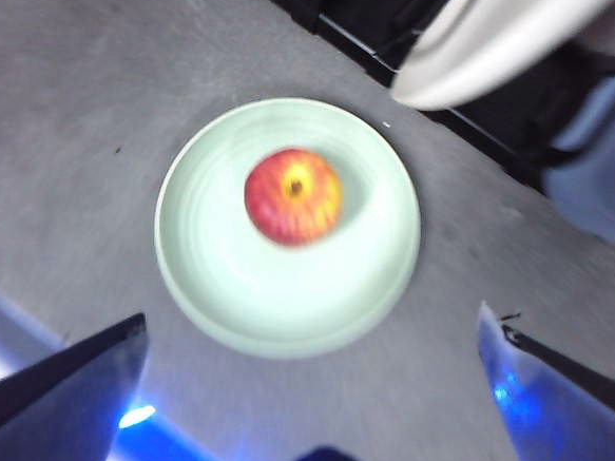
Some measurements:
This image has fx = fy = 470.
Query: Range to the point at column 337, row 24?
Result: approx. 38.4 cm
Query: Of the point at column 565, row 12 and the point at column 473, row 118, which one is farther from the camera?
Result: the point at column 473, row 118
Query: Q: distance between the point at column 473, row 118 and the point at column 54, row 29?
Result: approx. 35.6 cm
Query: does the point at column 344, row 138 exceed 88 cm in distance from the camera
Write 1 for yes and 0 for no.
Result: 0
Query: Depth to the point at column 54, row 29, please.
Result: approx. 40.9 cm
Query: Tell me the distance from the viewpoint to the point at column 606, row 192.
Result: approx. 33.8 cm
